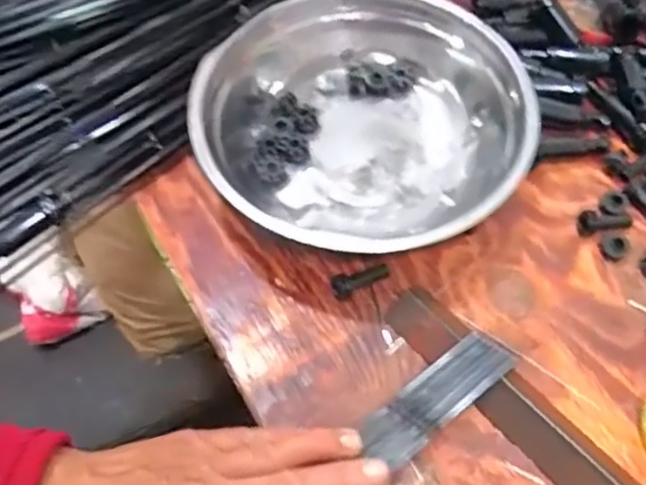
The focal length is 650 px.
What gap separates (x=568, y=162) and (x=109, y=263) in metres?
0.784

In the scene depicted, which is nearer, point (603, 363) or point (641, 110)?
point (603, 363)

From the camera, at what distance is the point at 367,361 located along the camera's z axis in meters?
0.409

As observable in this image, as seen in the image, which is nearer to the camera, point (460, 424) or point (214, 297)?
point (460, 424)

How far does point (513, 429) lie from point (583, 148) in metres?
0.223

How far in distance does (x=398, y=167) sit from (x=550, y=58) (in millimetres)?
158

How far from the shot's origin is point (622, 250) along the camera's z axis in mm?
427

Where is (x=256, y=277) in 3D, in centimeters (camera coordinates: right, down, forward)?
(-4.4, 2.3, 43.6)

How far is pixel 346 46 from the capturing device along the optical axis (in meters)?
0.504

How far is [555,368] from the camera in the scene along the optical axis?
0.383 meters

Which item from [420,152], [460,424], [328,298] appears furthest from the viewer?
[420,152]

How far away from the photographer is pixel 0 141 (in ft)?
1.473

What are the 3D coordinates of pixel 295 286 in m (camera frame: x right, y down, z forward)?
(-0.018, 0.029, 0.433)

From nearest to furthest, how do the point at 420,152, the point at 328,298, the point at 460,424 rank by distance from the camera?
the point at 460,424, the point at 328,298, the point at 420,152

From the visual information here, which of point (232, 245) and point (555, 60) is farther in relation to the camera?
point (555, 60)

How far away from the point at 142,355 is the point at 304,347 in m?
0.868

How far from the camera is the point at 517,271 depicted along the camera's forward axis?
0.434m

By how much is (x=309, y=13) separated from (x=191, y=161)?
0.458 feet

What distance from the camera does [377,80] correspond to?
20.08 inches

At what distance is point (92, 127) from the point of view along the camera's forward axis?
1.535ft

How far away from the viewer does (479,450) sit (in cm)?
37.7

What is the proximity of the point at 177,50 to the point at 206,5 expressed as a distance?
4.1 cm

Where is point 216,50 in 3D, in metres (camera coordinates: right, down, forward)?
(-0.074, -0.134, 0.470)
